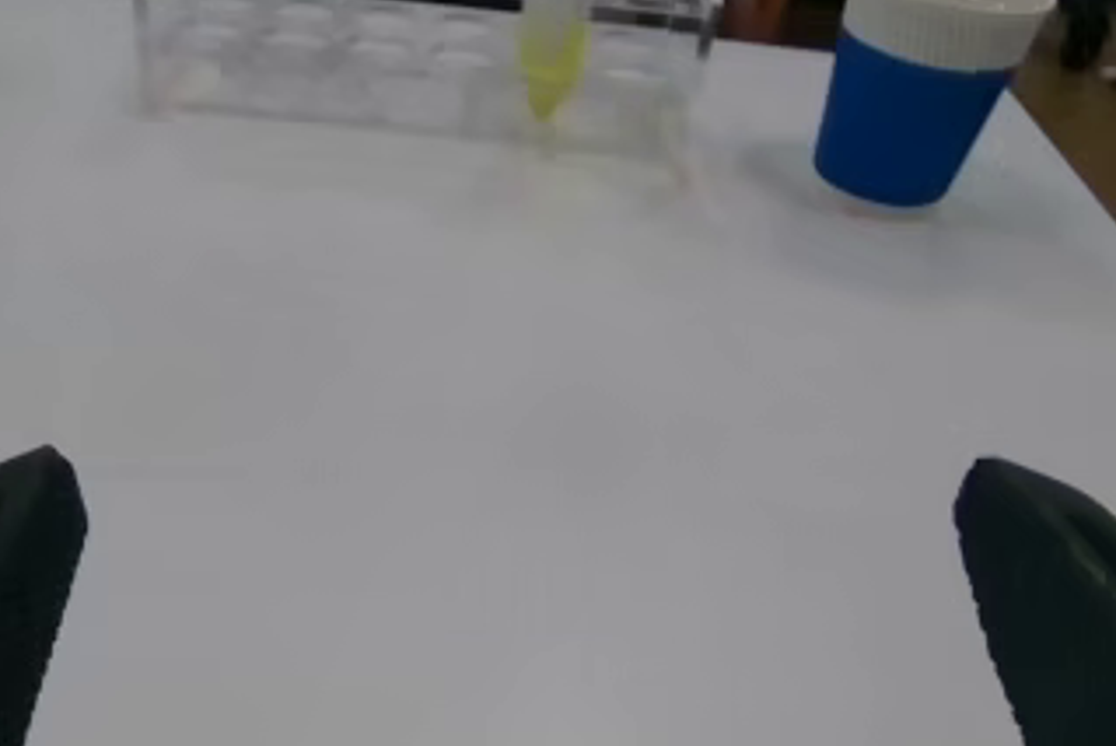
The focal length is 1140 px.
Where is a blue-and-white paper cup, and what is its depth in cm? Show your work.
Location: (946, 15)
Edges: (837, 60), (998, 94)
Span in pixels = √((998 - 837)² + (94 - 60)²) = 165 px
Physical span ≈ 6.4 cm
Depth = focal length · physical span / span in pixels = 1140 · 6.4 / 165 = 44.2 cm
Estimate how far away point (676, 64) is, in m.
0.488
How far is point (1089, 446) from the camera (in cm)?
38.2
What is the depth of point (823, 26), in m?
2.779
